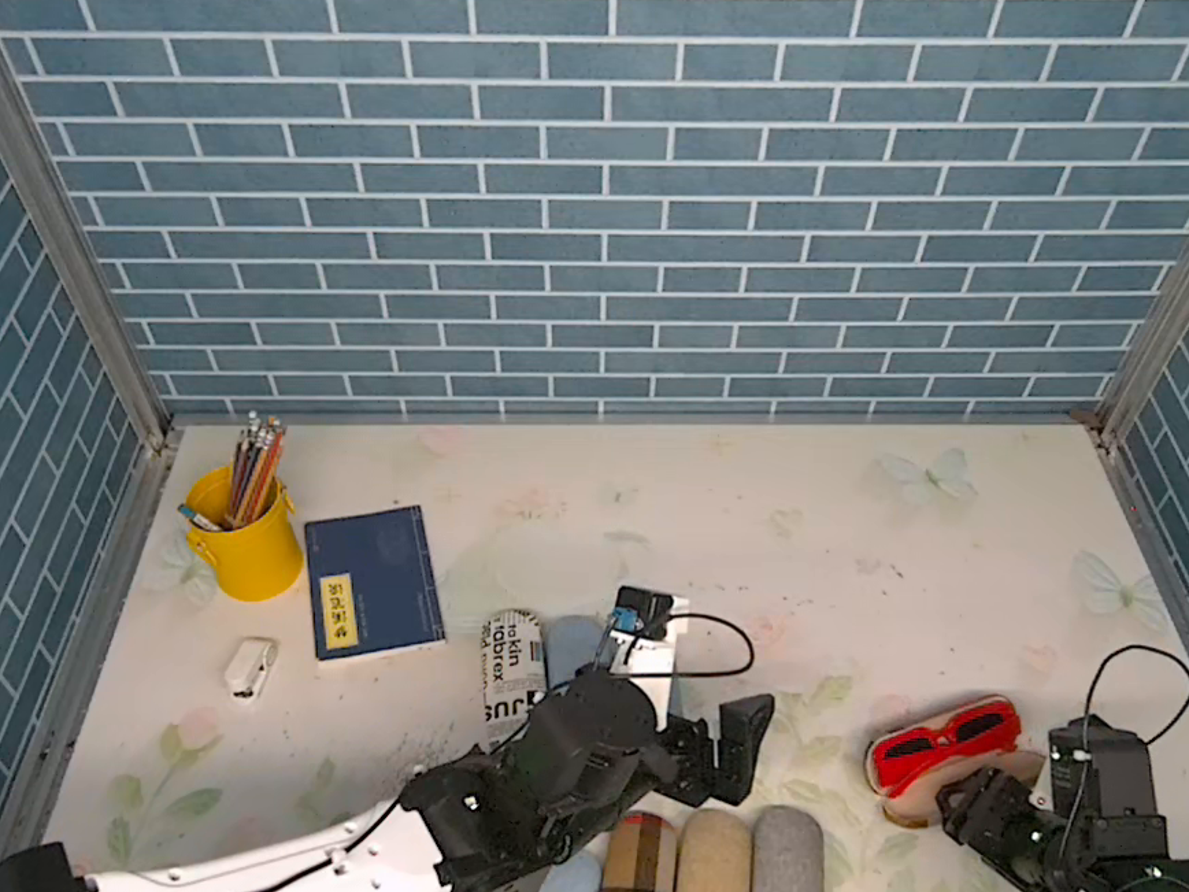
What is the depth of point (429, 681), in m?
1.013
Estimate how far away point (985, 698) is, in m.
0.945
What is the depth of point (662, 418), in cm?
125.8
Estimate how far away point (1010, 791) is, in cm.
79.3
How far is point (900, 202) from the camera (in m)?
1.035
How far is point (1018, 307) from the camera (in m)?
1.143
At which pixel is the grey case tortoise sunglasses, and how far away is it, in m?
(786, 843), 0.868 m
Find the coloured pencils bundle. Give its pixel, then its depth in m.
(255, 456), 0.982 m
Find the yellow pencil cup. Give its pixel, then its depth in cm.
(256, 558), 100.4 cm
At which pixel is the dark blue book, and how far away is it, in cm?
(376, 583), 107.5 cm
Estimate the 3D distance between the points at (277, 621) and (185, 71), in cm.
53.5
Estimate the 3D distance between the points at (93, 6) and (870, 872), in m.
1.022
